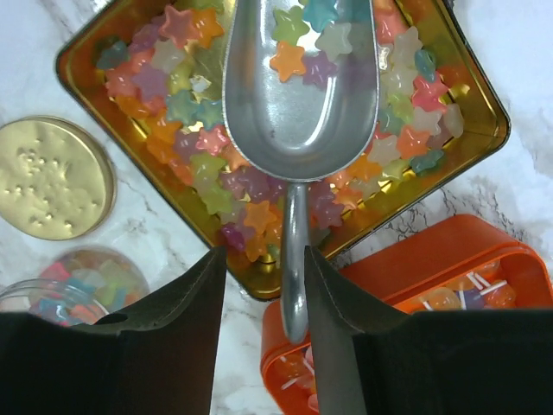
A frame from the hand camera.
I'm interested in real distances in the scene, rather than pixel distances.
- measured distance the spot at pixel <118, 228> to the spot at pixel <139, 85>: 10.4 centimeters
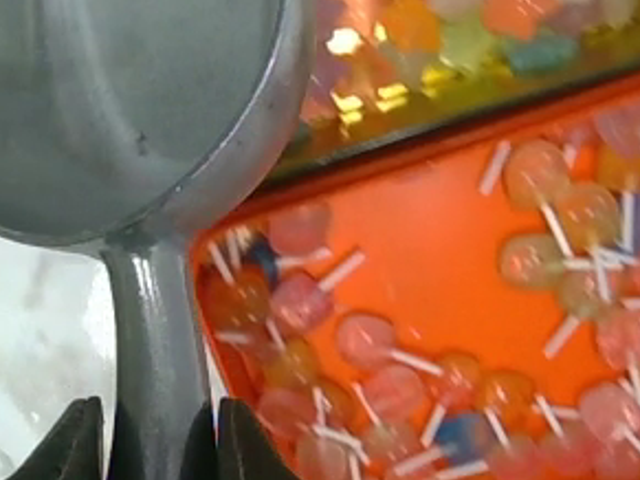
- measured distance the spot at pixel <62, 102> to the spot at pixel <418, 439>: 22.9 centimeters
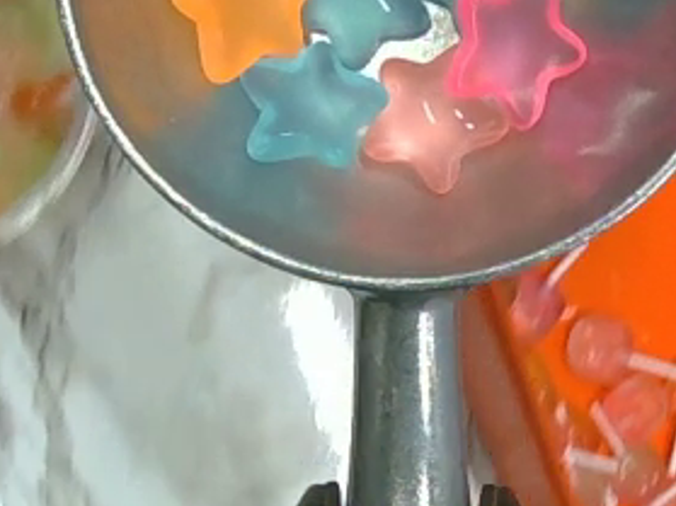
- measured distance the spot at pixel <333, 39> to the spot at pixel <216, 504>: 18.8 centimeters
